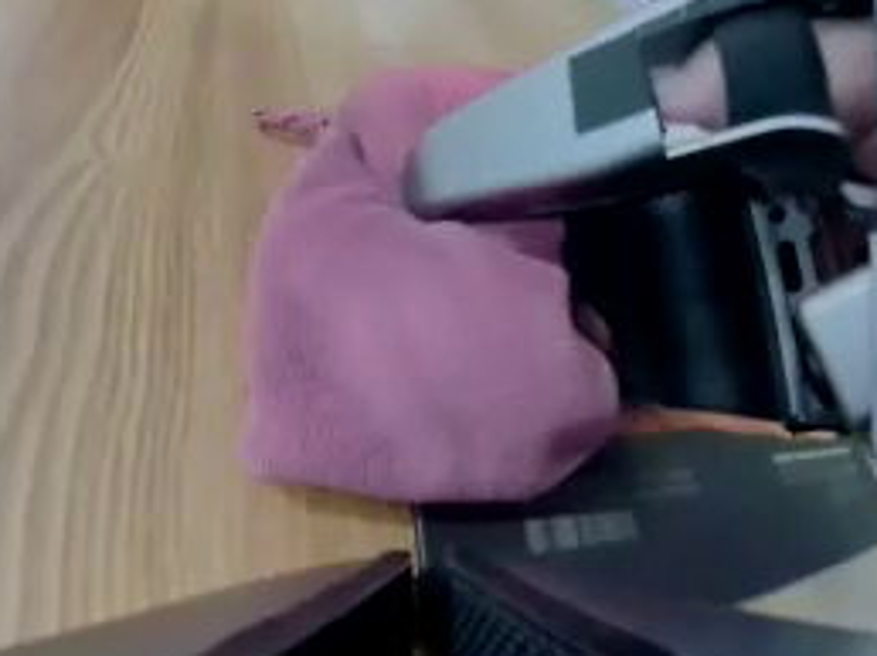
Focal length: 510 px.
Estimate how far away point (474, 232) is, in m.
0.123
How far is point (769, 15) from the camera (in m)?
0.079
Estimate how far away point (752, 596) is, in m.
0.132
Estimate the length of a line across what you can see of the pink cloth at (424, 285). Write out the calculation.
Actual span: about 7.6 cm
Edge pixels: (249, 285), (565, 285)
Span in the image = 565 - 249 = 316 px
